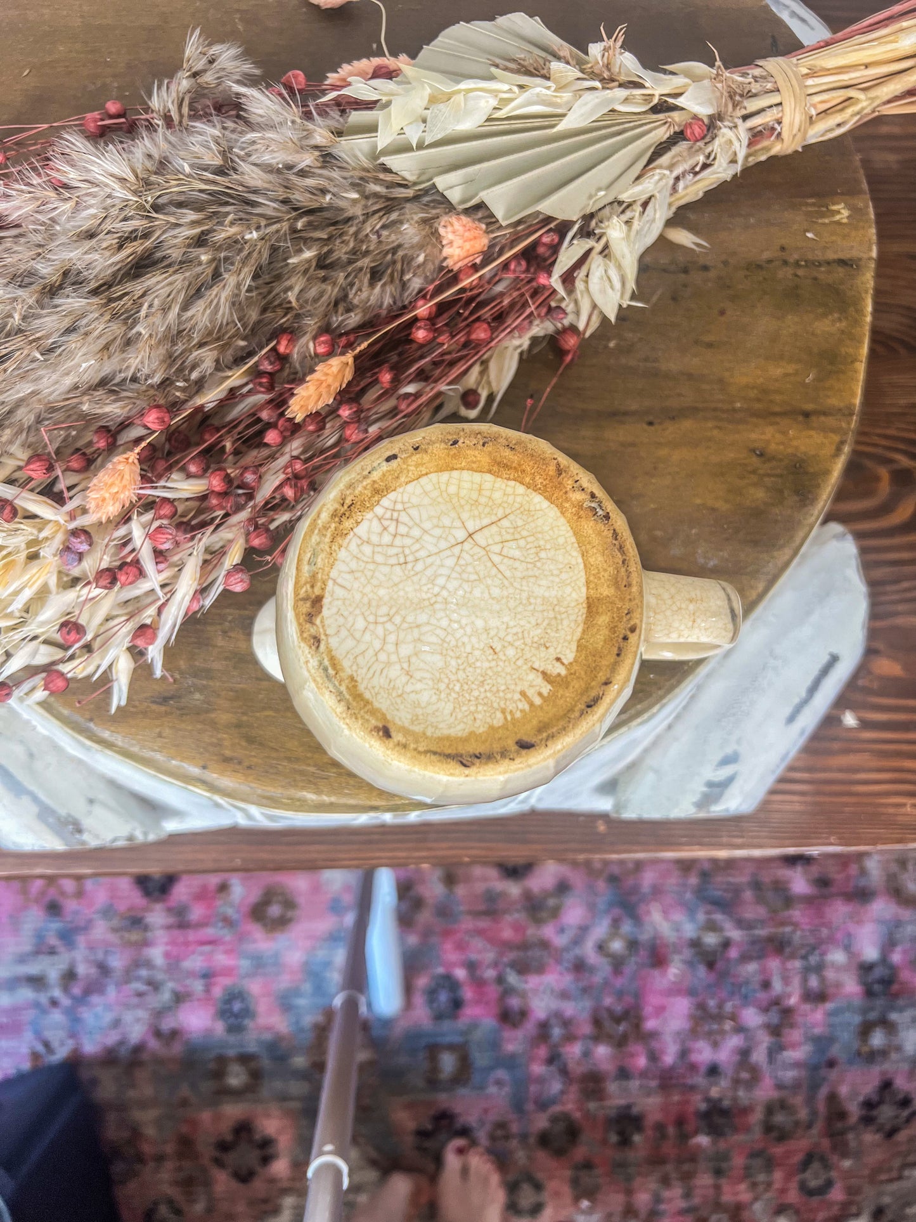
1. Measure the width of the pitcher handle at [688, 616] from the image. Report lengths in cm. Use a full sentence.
The pitcher handle at [688, 616] measures 2.8 centimeters across.
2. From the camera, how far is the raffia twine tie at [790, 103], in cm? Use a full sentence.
Seen from the camera, the raffia twine tie at [790, 103] lies at a depth of 31.2 centimeters.
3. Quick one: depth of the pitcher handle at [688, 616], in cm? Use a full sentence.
The distance between the lens and the pitcher handle at [688, 616] is 31.0 centimeters.
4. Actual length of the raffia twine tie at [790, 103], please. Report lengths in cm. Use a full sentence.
Measured end to end, the raffia twine tie at [790, 103] is approximately 3.1 centimeters.
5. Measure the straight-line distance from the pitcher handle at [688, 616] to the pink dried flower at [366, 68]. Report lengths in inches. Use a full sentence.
The distance from the pitcher handle at [688, 616] to the pink dried flower at [366, 68] is 8.6 inches.
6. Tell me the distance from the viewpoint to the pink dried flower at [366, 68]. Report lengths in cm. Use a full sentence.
The distance from the camera to the pink dried flower at [366, 68] is 32.0 centimeters.
